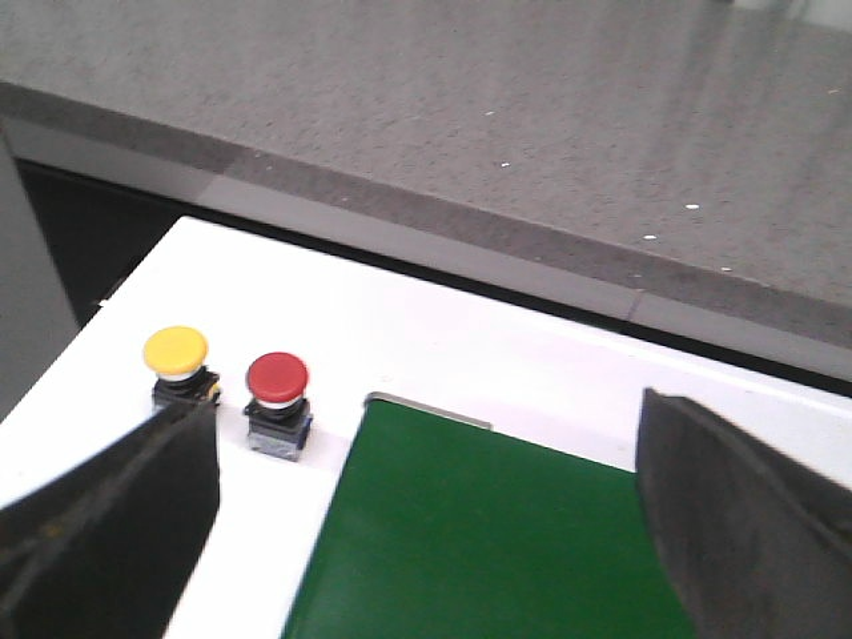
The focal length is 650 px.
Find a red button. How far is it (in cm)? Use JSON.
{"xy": [276, 378], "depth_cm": 40.1}
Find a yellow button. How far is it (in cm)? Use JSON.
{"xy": [176, 352], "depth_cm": 40.7}
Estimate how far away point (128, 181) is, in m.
0.617
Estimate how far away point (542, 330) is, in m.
0.561
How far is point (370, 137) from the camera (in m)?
0.569
